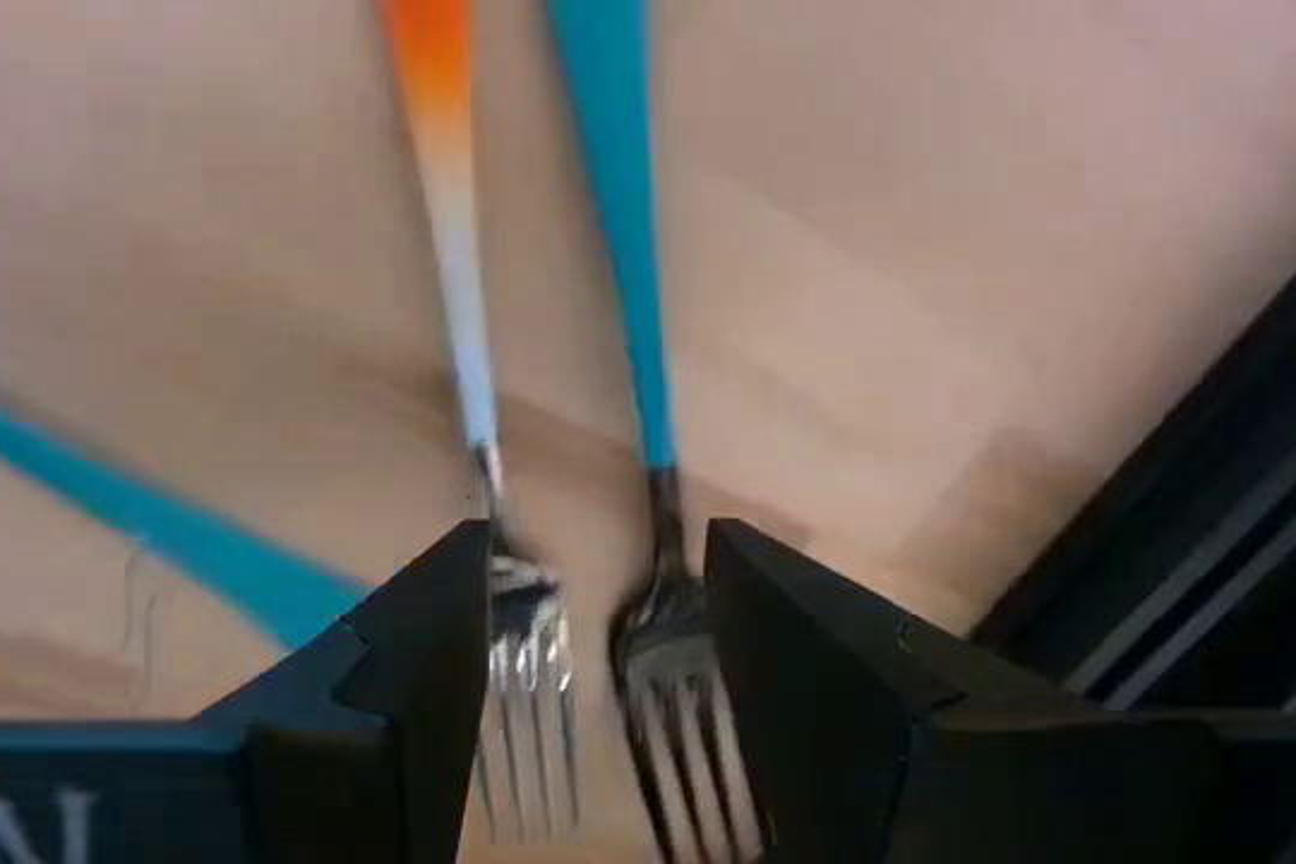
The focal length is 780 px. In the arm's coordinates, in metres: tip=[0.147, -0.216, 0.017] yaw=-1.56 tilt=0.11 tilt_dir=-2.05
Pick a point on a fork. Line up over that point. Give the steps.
Fork: at (543, 680)
Going straight down, the gripper lands at: (593, 478)
Offset right in the picture ≈ -0.008 m
Offset up in the picture ≈ -0.044 m
Picture right, in the arm's axes = (cos(yaw), sin(yaw)) = (cos(-1.56), sin(-1.56)) = (0.011, -1.000)
Picture up, in the arm's axes = (-sin(yaw), cos(yaw)) = (1.000, 0.011)
Move = offset right × picture right + offset up × picture up = -0.008 × (0.011, -1.000) + (-0.044) × (1.000, 0.011) = (-0.044, 0.008) m
Goal = tip + move = (0.147, -0.216) + (-0.044, 0.008) = (0.103, -0.208) m
Distance to move = √((-0.044)² + 0.008²) = 0.045 m
Lined up before the move (within 0.02 m)? 0.045 ≥ 0.02, so no
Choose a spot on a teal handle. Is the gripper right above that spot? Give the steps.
Teal handle: at (598, 44)
Going straight down, the gripper lands at: (593, 478)
Offset right in the picture ≈ -0.001 m
Offset up in the picture ≈ 0.066 m
Picture right, in the arm's axes = (cos(yaw), sin(yaw)) = (cos(-1.56), sin(-1.56)) = (0.011, -1.000)
Picture up, in the arm's axes = (-sin(yaw), cos(yaw)) = (1.000, 0.011)
Move = offset right × picture right + offset up × picture up = -0.001 × (0.011, -1.000) + 0.066 × (1.000, 0.011) = (0.066, 0.002) m
Goal = tip + move = (0.147, -0.216) + (0.066, 0.002) = (0.213, -0.214) m
Distance to move = √(0.066² + 0.002²) = 0.066 m
Lined up (within 0.02 m)? 0.066 ≥ 0.02, so no
